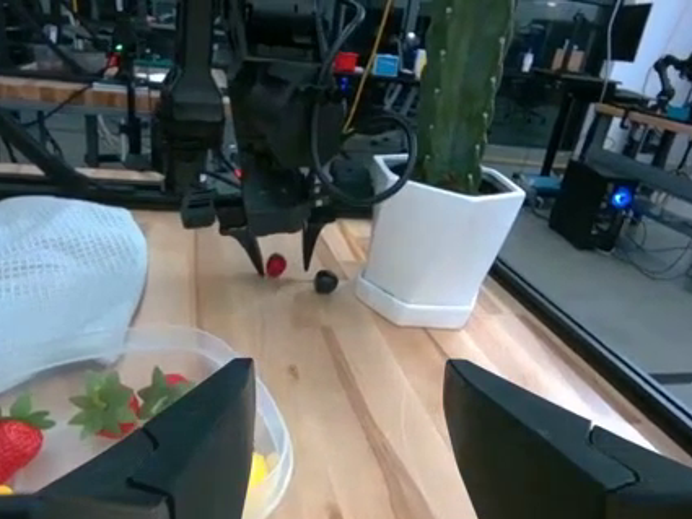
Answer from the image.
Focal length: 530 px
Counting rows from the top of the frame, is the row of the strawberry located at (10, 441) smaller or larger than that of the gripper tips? The row number is larger for the strawberry located at (10, 441).
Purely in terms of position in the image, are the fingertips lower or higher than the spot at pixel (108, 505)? In the image, the fingertips appear higher than the spot at pixel (108, 505).
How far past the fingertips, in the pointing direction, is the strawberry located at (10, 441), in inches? 5.4 in in the pointing direction.
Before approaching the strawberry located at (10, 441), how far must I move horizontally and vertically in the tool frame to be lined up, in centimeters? Go 17.2 cm left and 11.9 cm down.
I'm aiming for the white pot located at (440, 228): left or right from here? Should be right.
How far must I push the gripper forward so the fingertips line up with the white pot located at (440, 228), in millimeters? 334 mm more.
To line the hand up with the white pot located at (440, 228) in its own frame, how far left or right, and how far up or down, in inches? Move 3.7 in right and 2.0 in down.
